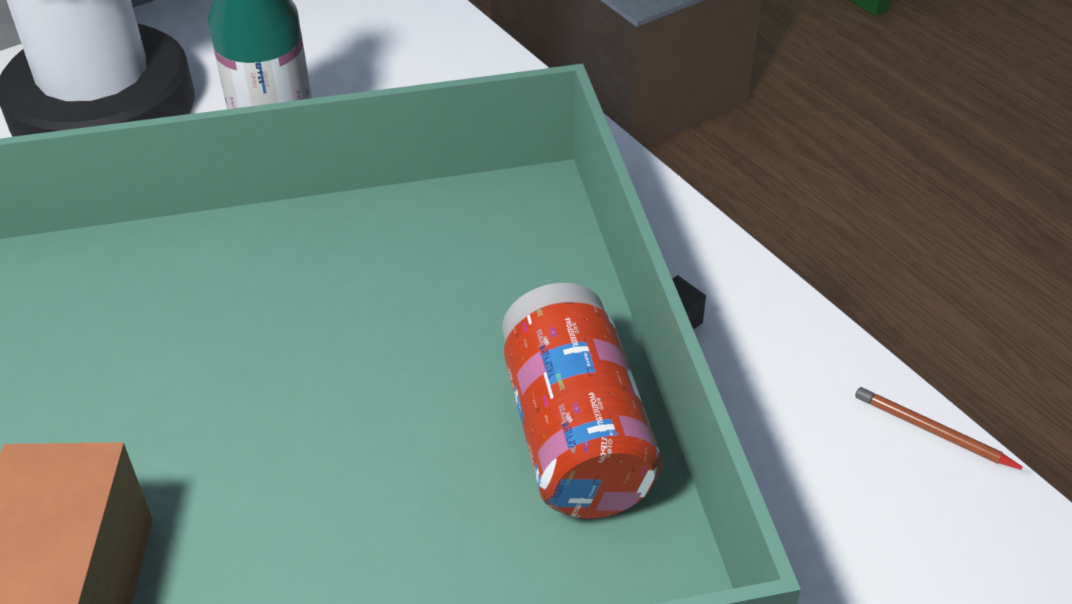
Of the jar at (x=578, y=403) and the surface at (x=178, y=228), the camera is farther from the surface at (x=178, y=228).
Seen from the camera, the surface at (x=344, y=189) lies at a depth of 0.84 m.
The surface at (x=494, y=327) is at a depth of 0.75 m.
